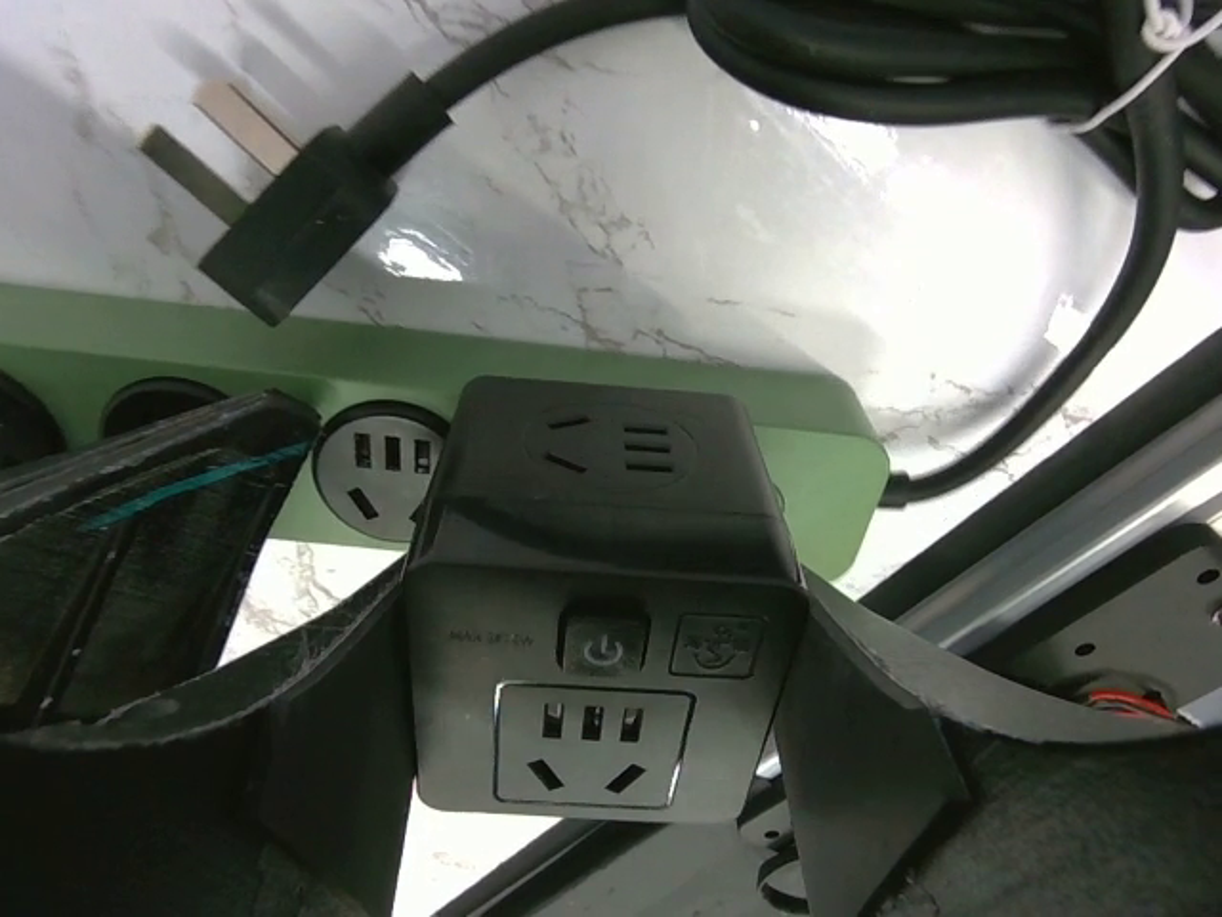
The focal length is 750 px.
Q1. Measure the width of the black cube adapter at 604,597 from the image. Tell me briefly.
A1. About 5.8 centimetres.

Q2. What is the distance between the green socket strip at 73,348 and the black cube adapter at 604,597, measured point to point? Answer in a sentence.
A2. That's roughly 12.3 centimetres.

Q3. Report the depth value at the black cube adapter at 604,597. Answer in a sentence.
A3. The black cube adapter at 604,597 sits about 10.7 centimetres away.

